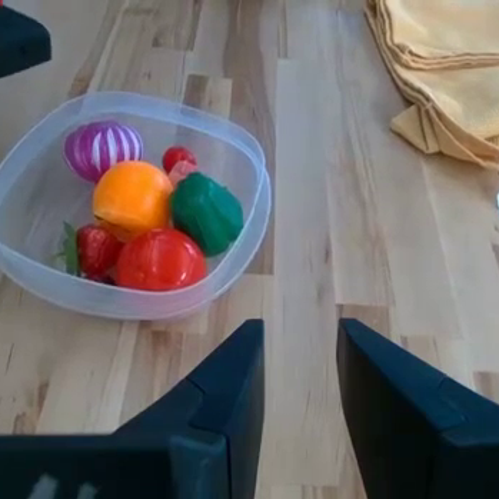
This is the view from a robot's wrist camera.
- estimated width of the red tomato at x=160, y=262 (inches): 2.1
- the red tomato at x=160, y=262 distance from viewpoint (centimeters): 27.9
